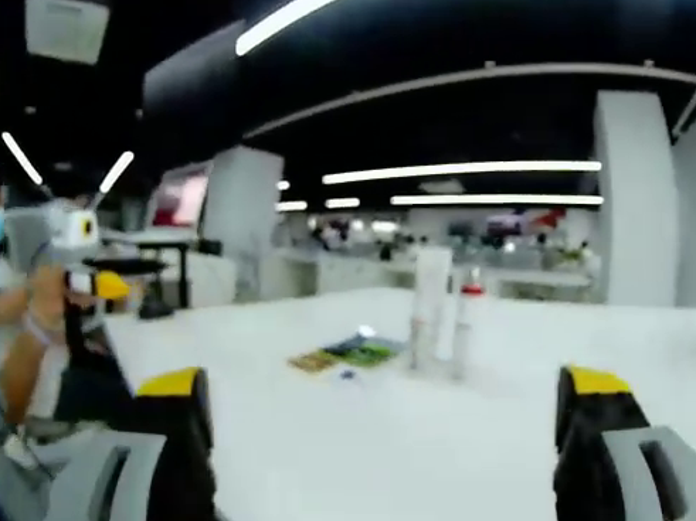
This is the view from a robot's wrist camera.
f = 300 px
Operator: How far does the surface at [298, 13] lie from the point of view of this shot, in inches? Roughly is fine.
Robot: 63 inches.
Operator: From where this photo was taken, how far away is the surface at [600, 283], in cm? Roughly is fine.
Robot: 211 centimeters.
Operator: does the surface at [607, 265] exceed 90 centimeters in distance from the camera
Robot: Yes.
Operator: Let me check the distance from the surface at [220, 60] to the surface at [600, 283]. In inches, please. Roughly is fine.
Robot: 127 inches.
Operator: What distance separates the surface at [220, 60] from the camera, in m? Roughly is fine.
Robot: 0.74 meters.
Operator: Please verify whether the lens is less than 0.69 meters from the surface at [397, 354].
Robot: Yes.
